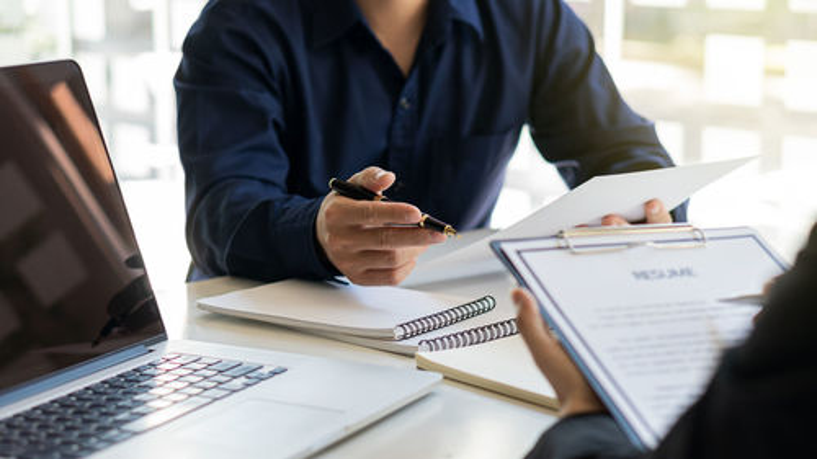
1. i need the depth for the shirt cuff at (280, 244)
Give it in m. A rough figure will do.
Roughly 1.4 metres.
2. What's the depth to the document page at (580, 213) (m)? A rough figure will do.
Roughly 1.3 metres.
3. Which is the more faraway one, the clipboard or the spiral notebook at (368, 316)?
The spiral notebook.
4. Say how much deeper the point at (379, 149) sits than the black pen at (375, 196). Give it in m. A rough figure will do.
Roughly 0.4 metres.
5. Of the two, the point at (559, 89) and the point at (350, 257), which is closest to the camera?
The point at (350, 257).
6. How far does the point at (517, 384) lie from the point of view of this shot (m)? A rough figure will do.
Roughly 1.1 metres.
